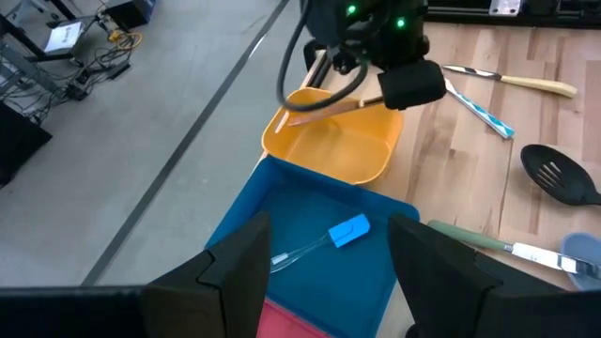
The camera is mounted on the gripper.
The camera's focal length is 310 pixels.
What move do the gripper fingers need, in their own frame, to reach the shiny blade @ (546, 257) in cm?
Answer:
28.9 cm to the right, 17.1 cm down, 21.8 cm forward.
